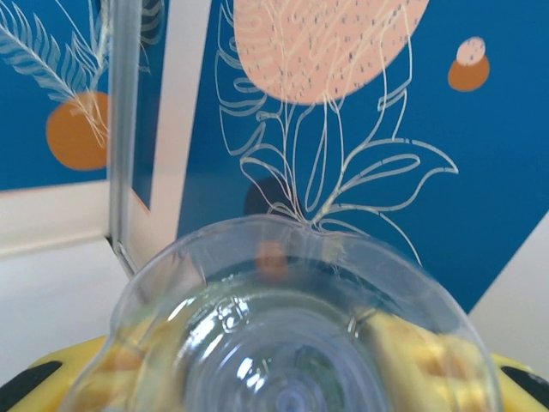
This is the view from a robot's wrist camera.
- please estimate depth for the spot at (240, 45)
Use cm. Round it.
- The camera is 39 centimetres from the spot at (240, 45).
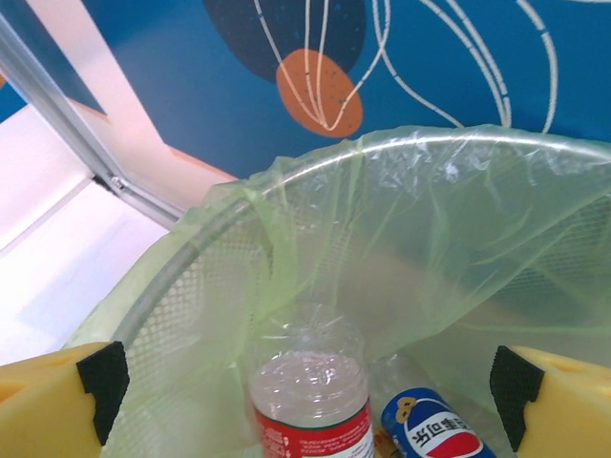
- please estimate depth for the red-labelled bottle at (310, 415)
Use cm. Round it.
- The camera is 18 centimetres from the red-labelled bottle at (310, 415).
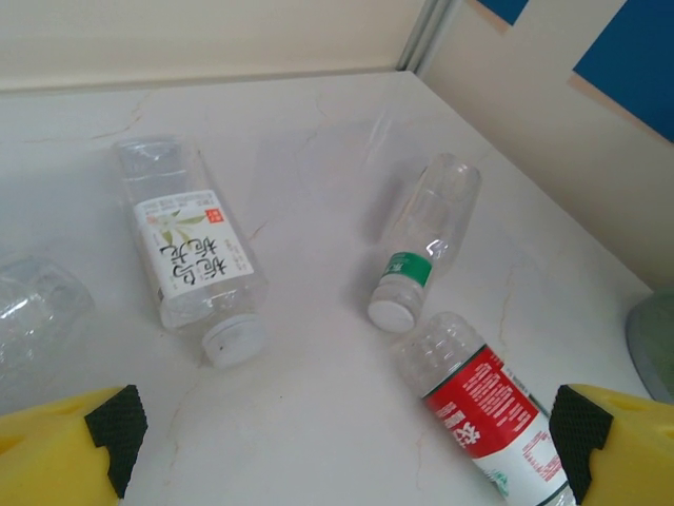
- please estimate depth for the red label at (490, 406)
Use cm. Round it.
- The camera is 27 centimetres from the red label at (490, 406).
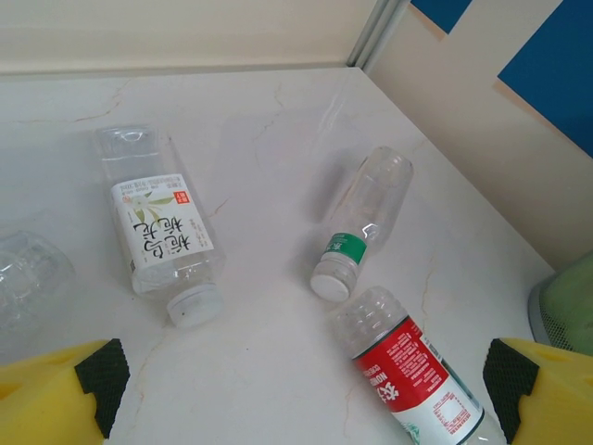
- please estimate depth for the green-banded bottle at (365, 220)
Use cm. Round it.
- The camera is 37 centimetres from the green-banded bottle at (365, 220).
